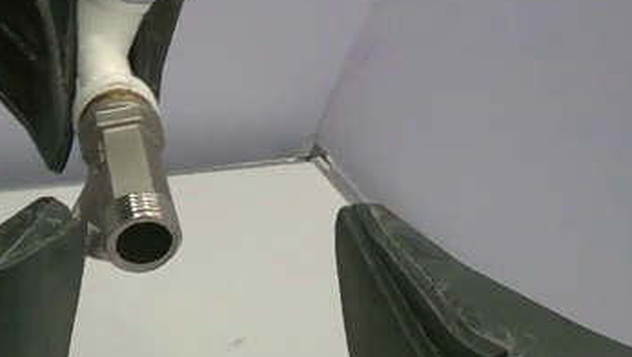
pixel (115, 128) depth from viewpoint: 22.3 centimetres
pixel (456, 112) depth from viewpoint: 94.5 centimetres
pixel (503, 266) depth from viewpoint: 92.5 centimetres
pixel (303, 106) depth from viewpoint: 109.3 centimetres
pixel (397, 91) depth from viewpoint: 101.8 centimetres
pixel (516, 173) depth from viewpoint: 88.8 centimetres
